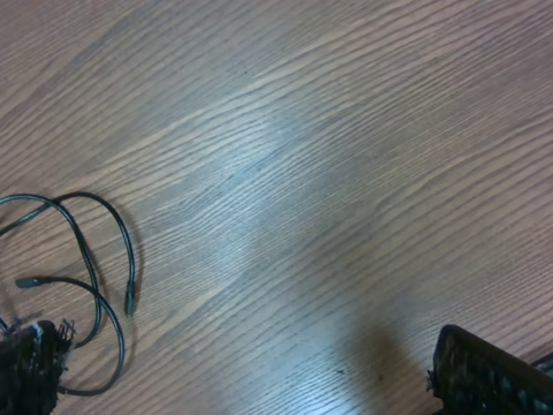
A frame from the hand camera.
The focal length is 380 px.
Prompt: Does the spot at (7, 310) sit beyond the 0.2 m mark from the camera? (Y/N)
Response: Y

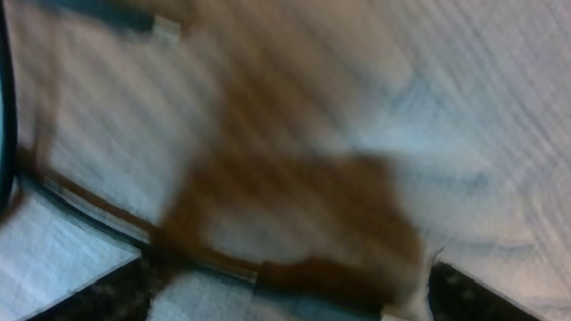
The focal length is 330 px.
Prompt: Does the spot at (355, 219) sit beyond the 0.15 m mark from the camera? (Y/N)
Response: N

